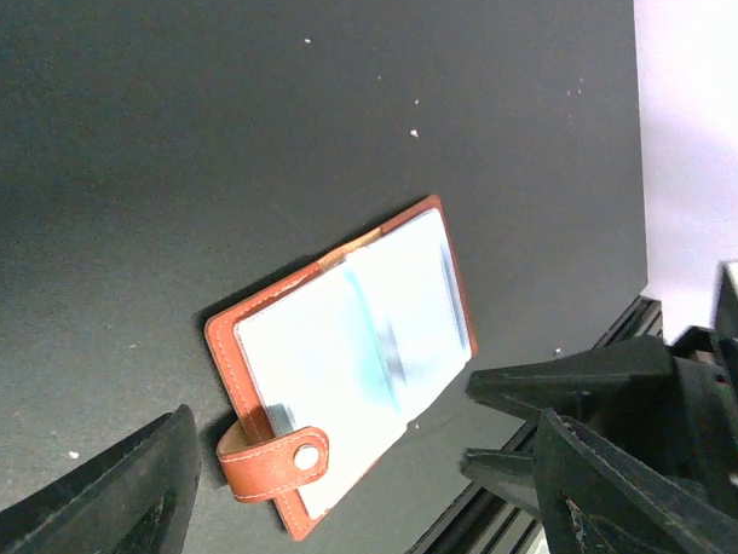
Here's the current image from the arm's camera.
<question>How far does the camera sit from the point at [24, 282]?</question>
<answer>13.1 centimeters</answer>
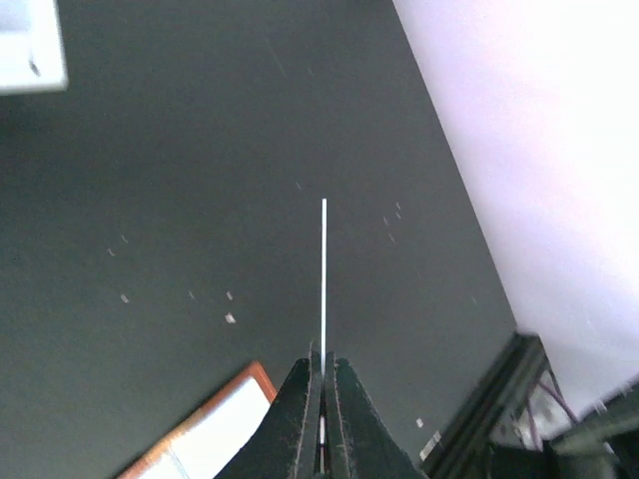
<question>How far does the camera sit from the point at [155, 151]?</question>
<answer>29.9 centimeters</answer>
